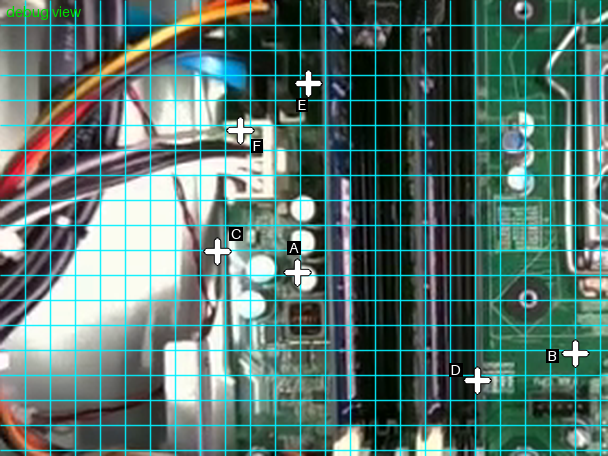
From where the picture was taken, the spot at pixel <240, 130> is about 0.211 m away.
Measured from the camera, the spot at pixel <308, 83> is 0.229 m away.
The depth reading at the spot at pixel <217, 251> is 0.247 m.
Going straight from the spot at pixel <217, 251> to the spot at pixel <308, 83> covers 0.055 m.
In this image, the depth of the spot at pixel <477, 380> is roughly 0.217 m.
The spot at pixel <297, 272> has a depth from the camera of 0.221 m.
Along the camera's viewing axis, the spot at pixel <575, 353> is 0.212 m out.
